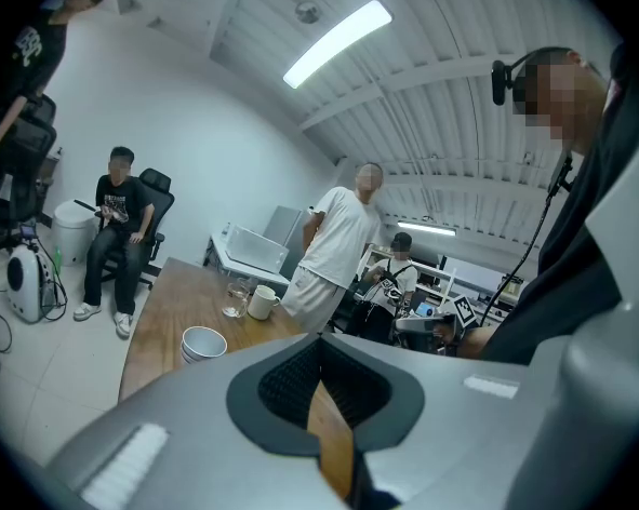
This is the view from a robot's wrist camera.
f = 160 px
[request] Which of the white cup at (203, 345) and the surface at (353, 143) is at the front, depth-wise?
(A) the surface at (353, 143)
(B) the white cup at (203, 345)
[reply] B
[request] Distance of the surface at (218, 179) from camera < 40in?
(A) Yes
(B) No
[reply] B
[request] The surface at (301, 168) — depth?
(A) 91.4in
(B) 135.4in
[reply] A
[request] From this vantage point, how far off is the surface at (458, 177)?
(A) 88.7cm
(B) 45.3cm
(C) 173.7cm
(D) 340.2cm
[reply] C
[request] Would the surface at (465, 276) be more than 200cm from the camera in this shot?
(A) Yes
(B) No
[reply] A
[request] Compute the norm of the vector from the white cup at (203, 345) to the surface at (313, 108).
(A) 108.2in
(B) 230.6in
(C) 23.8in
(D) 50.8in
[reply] A
